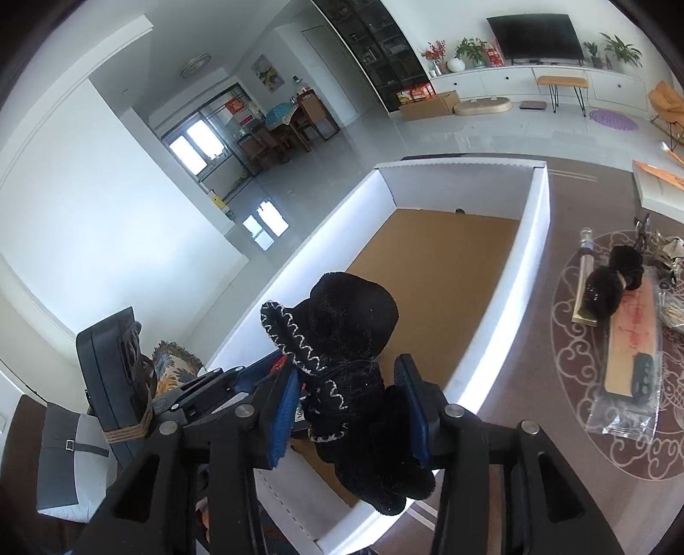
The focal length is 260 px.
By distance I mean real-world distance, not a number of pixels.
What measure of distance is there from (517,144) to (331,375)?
2.022 m

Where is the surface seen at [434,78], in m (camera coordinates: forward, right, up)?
(2.063, 0.981, 2.379)

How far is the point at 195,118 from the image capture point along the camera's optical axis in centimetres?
371.6

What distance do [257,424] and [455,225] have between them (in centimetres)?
40.0

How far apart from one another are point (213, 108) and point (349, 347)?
590.2 centimetres

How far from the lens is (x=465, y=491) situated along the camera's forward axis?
44 millimetres

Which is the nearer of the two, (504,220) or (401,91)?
(504,220)

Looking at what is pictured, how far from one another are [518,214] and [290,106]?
444.3cm

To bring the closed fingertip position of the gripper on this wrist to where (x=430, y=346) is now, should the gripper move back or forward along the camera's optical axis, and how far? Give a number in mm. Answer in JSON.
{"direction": "forward", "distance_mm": 157}

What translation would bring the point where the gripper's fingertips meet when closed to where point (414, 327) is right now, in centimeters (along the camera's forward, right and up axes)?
(18.5, 8.2, -0.5)

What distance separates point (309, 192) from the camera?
2.556 metres

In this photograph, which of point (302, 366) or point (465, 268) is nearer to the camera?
point (302, 366)

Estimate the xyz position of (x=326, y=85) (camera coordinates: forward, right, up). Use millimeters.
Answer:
(3406, -326, 3493)

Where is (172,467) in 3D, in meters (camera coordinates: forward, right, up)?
(0.047, -0.047, -0.047)

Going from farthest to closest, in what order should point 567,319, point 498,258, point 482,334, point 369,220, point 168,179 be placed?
point 168,179 > point 369,220 > point 498,258 > point 567,319 > point 482,334

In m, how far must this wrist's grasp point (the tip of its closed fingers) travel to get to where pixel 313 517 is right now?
0.185

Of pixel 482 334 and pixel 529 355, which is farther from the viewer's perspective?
pixel 529 355

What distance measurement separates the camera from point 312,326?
12.2 cm

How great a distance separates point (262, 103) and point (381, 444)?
5881mm

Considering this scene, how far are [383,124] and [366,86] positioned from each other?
173.6 centimetres

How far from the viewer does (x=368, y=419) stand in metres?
0.108

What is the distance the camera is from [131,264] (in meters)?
1.535

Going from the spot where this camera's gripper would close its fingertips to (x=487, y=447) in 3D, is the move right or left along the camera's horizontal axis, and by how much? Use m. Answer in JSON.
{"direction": "right", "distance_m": 0.038}

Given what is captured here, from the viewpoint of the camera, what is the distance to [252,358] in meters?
0.390

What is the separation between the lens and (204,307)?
81.45 inches

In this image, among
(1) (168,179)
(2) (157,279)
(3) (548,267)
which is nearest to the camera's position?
(3) (548,267)

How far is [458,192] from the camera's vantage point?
0.367 metres
